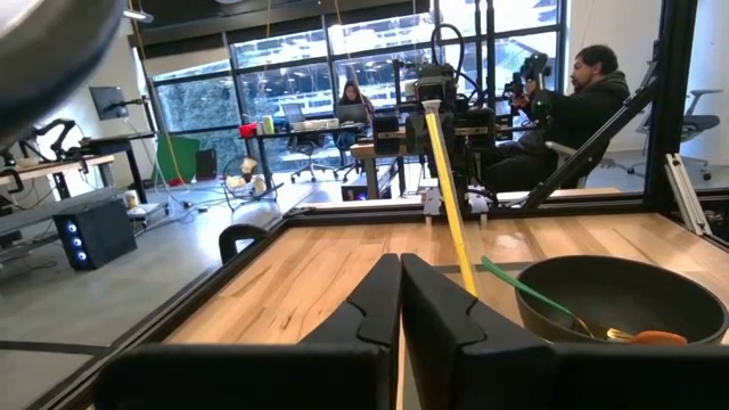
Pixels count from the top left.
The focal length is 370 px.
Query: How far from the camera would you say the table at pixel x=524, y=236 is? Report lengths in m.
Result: approx. 0.647 m
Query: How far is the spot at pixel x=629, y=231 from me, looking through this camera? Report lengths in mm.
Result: approx. 613 mm
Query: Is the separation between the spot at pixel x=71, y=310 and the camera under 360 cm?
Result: yes
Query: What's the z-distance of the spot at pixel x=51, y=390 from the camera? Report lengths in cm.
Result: approx. 173.2 cm
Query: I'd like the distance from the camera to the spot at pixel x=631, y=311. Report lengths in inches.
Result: approx. 14.0 in
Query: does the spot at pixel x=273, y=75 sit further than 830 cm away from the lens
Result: no
